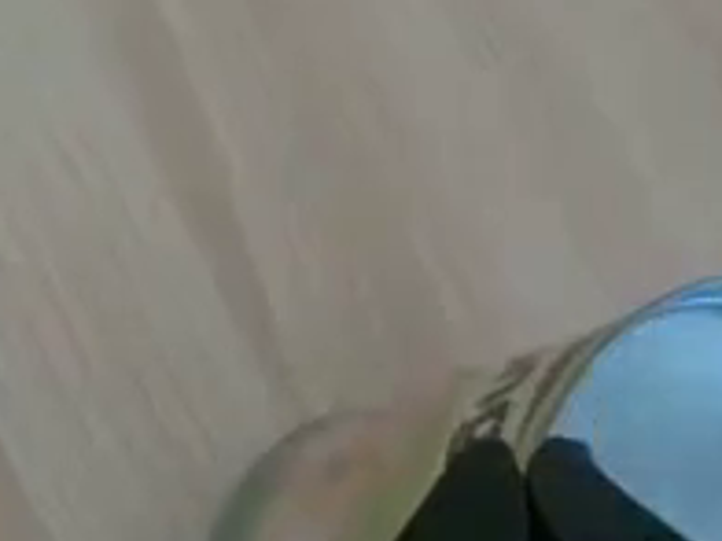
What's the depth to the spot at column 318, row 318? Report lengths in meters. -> About 0.226 meters from the camera.
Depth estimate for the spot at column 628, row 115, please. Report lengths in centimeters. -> 24.6 centimeters.
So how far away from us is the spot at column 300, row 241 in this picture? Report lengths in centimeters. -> Looks like 22.6 centimeters.
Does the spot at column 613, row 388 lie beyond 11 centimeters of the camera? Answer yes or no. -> Yes
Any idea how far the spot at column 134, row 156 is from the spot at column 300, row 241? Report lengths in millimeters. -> Around 34 millimeters.
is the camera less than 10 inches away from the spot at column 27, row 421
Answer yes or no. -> Yes
